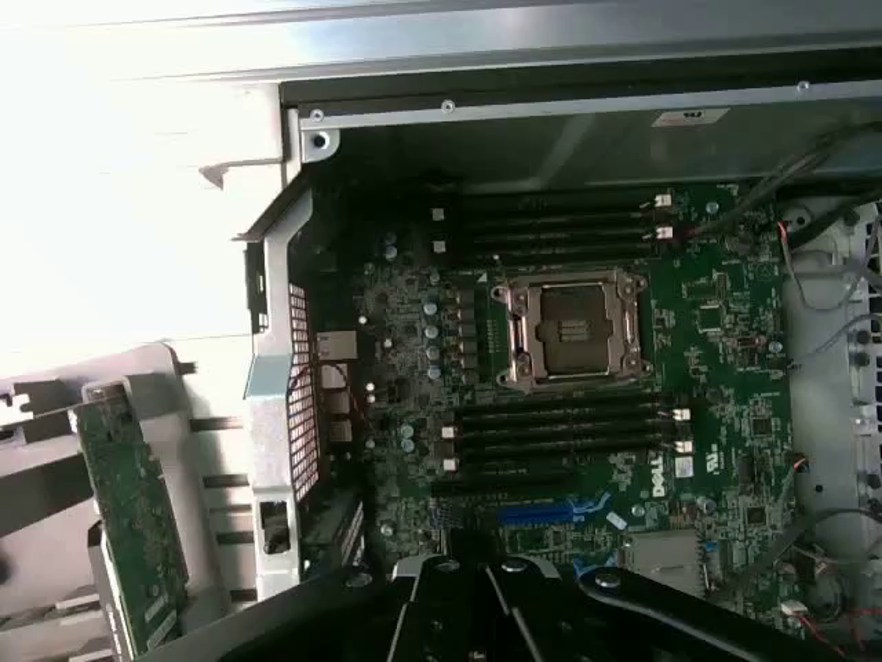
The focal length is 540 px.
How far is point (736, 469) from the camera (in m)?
0.358
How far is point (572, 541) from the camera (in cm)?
35.7
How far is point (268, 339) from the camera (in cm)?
22.0
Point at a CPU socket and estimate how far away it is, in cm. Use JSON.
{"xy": [573, 334], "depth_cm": 35.4}
